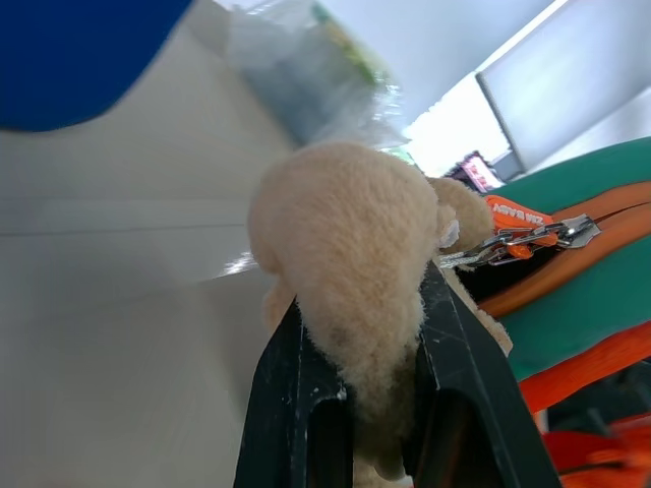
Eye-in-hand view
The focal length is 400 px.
Input: What is the range offset of point (356, 71) behind point (289, 226), in millimeters? Leave out the unit.
Output: 383
Input: What's the camera's distance to point (378, 88), in millimeters? Leave out the unit.
Output: 465
Input: what is distance of point (271, 384) to the camera
In millimeters, please. Leave out the unit.
Output: 60
Input: Is point (377, 333) or is point (331, 112) the farther one from the camera?
Output: point (331, 112)
Input: Distance from point (377, 333) to point (331, 112), in millimeters? Leave out the unit.
Output: 439
Input: point (360, 160) further than 200 millimeters from cam
True or false?
Output: false
Input: How far does point (289, 226) sit from point (378, 88), in millimeters? Leave out the unit.
Output: 439
Input: Point (271, 384) from point (356, 71), distance, in millimeters? Leave out the unit.
Output: 451
